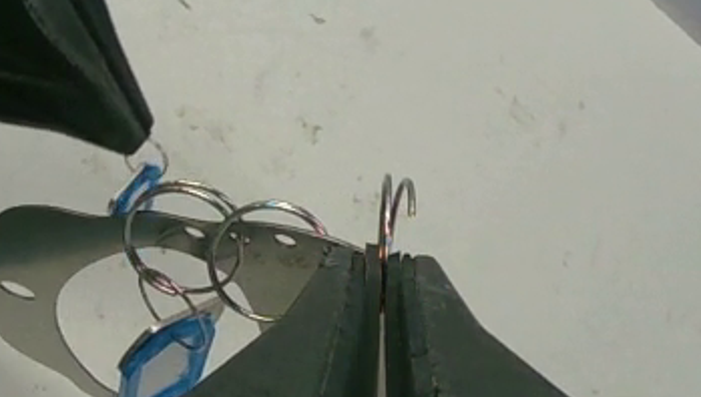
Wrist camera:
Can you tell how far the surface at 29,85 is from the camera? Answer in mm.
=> 285mm.
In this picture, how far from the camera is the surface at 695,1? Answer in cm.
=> 75cm.
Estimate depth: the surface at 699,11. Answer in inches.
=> 29in.
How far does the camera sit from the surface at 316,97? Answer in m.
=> 0.58m.
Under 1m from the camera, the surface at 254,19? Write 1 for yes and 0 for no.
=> 1
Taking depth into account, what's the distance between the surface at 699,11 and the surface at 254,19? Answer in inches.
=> 16in.
